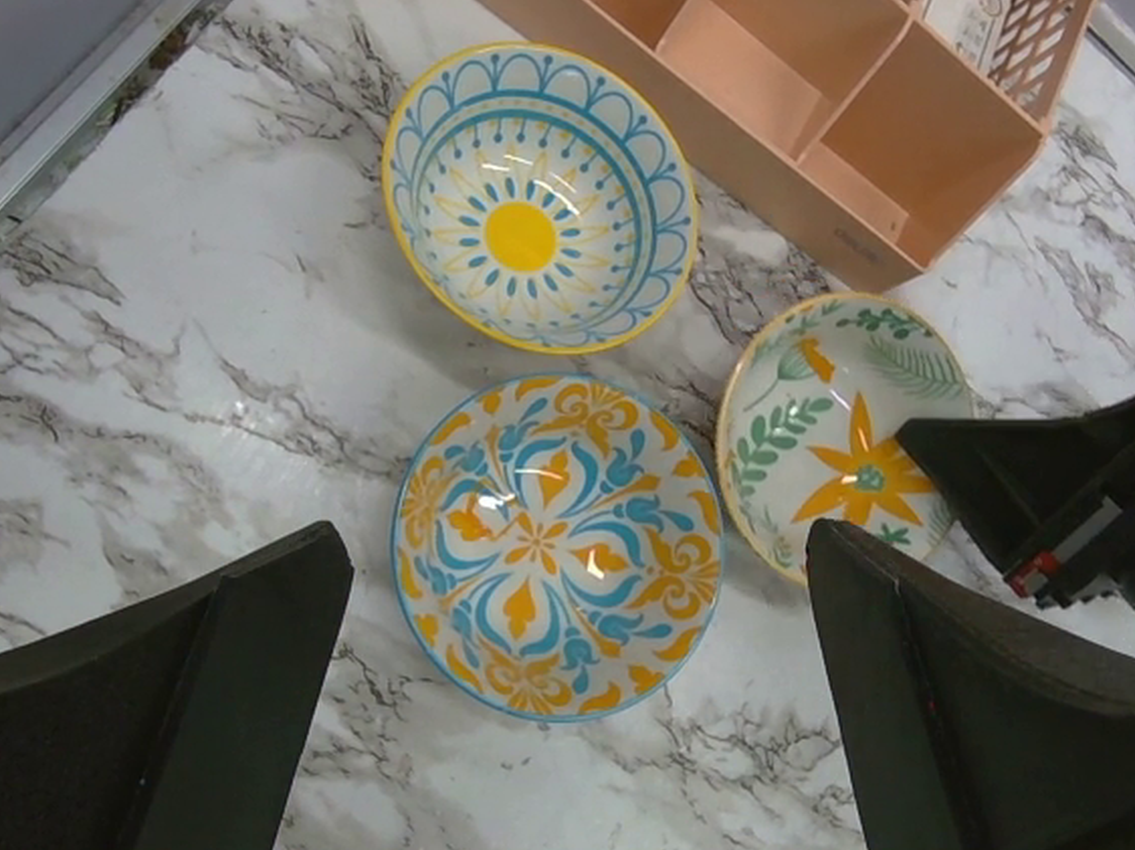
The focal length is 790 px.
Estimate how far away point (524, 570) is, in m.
0.315
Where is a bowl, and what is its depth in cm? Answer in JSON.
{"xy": [538, 186], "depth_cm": 34.0}
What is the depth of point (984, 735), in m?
0.081
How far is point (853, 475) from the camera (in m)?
0.365
